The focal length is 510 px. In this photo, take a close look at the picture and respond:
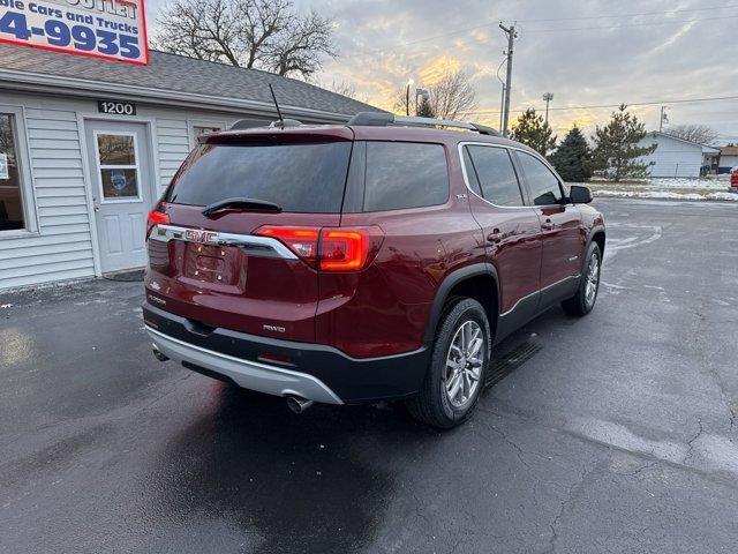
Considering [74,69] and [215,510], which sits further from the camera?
[74,69]

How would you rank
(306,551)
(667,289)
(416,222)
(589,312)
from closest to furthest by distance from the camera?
(306,551), (416,222), (589,312), (667,289)

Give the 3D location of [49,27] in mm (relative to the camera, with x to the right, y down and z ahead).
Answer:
(-4313, -3365, 6902)

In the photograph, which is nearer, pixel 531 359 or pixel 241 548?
pixel 241 548

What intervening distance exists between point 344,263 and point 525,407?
1936 millimetres

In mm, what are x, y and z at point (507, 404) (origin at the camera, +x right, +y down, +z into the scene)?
(993, 910, 3658)

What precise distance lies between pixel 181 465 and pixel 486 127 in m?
3.25

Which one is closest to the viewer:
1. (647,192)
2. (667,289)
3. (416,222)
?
(416,222)

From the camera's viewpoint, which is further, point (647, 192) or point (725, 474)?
point (647, 192)

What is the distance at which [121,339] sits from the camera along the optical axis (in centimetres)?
504

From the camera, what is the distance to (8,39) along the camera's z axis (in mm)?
6609

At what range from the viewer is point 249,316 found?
261cm

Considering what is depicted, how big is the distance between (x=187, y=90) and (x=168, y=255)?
6356mm

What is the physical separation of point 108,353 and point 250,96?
6.54 m

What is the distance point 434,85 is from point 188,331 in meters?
40.0

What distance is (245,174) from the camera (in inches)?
114

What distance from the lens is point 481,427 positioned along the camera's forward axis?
3334mm

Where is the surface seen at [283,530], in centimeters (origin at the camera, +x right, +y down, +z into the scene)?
(-40, 118, 239)

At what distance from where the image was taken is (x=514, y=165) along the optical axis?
4.11 m

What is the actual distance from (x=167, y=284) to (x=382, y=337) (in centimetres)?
136

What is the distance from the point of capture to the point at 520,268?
3.84 metres

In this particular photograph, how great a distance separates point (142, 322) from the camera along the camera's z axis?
5.57 metres

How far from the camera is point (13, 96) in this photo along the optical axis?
6.67m
